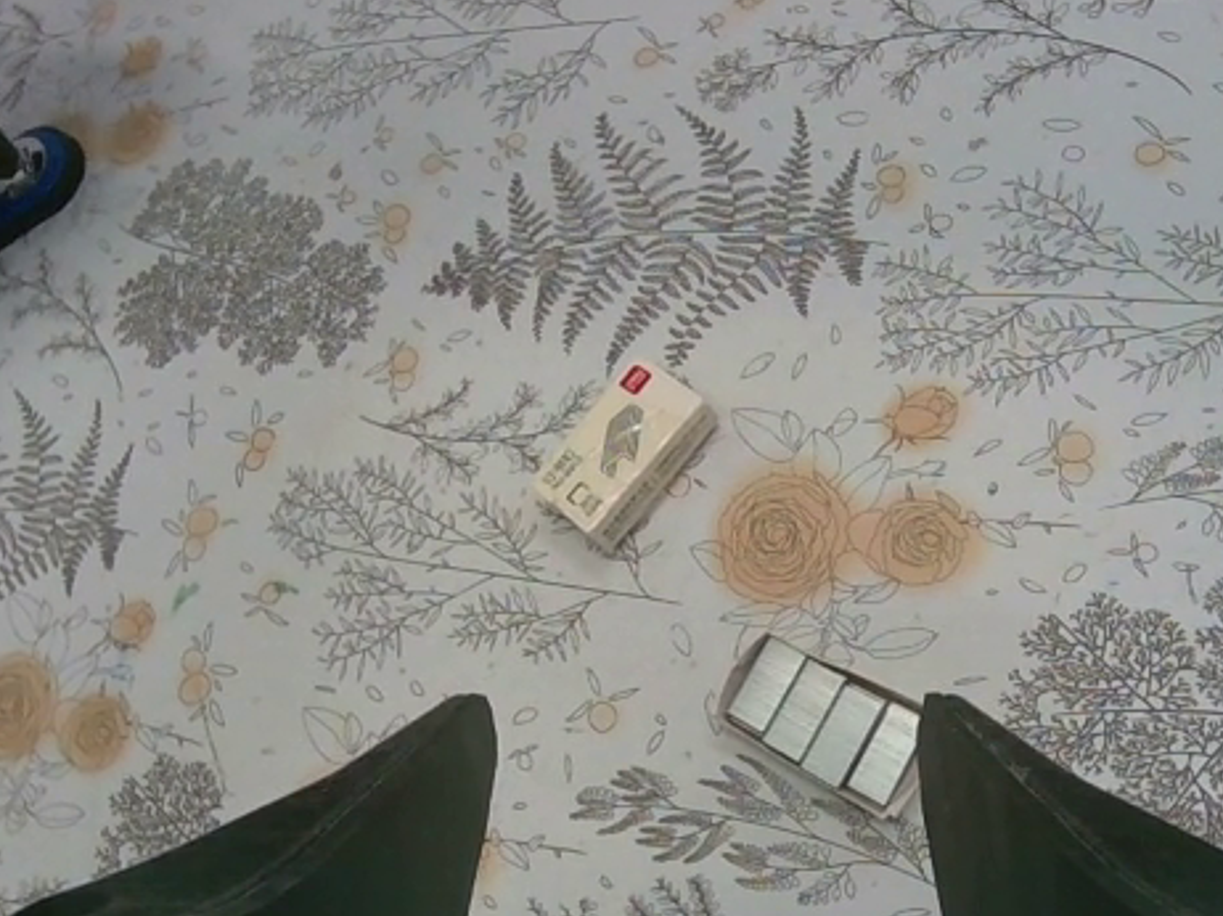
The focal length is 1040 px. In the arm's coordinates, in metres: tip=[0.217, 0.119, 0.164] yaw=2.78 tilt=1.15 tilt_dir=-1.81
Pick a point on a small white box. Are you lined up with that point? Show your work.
Small white box: pixel (644, 427)
Where the gripper would land if lowered straight down: (847, 783)
Gap right in the picture ≈ -0.056 m
Gap up in the picture ≈ 0.106 m
Picture right, in the arm's axes = (cos(yaw), sin(yaw)) = (cos(2.78), sin(2.78)) = (-0.935, 0.354)
Picture up, in the arm's axes = (-sin(yaw), cos(yaw)) = (-0.354, -0.935)
Move = gap right · picture right + gap up · picture up = -0.056 · (-0.935, 0.354) + 0.106 · (-0.354, -0.935) = (0.015, -0.119) m
New position = tip + move = (0.217, 0.119) + (0.015, -0.119) = (0.232, 0.000) m
Length of the move = √(0.015² + (-0.119)²) = 0.120 m
Lined up (within 0.02 m)? 0.120 ≥ 0.02, so no
